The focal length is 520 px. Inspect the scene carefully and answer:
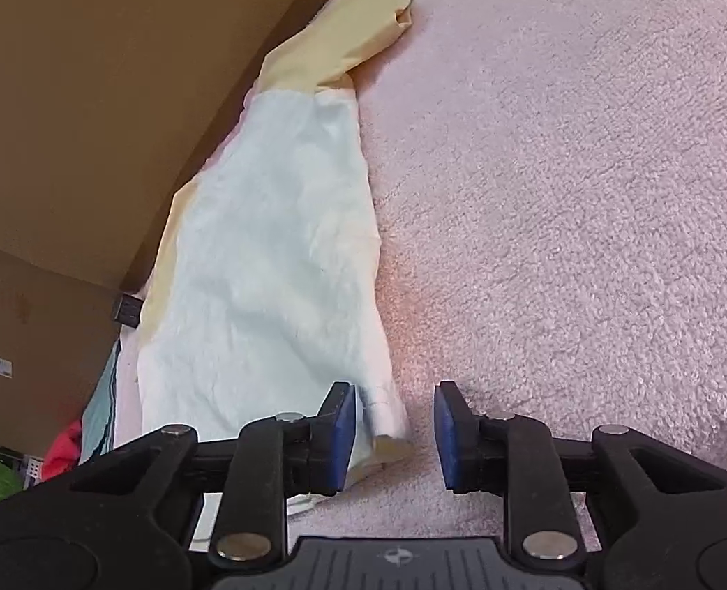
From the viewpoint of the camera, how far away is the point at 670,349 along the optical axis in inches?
4.12

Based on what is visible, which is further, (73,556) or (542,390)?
(542,390)

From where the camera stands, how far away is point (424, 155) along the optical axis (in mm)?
211

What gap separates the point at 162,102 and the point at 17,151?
0.662 ft

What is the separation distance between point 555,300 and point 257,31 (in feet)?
1.346

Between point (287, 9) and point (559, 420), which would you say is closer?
point (559, 420)

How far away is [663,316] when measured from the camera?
10.9 cm

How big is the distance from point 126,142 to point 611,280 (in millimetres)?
522

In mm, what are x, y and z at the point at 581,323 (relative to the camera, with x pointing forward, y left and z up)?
(128, -57, -8)

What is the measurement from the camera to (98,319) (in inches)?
30.30

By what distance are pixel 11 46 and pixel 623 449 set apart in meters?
0.570

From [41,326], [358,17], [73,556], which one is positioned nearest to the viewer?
[73,556]

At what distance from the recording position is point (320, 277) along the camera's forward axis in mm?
224

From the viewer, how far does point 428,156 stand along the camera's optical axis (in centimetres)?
21.0

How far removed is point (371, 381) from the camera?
172 mm

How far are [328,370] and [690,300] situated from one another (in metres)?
0.129

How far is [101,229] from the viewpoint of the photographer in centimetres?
60.5

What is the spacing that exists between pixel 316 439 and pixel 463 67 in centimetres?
17.4

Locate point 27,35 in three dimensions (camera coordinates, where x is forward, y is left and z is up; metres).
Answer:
(0.379, 0.330, 0.246)

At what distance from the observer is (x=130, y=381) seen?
1.956 feet

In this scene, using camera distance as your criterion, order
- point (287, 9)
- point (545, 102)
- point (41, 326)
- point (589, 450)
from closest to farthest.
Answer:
point (589, 450), point (545, 102), point (287, 9), point (41, 326)

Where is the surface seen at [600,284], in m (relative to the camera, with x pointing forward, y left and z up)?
(0.127, -0.062, 0.003)

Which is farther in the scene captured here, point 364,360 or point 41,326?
point 41,326
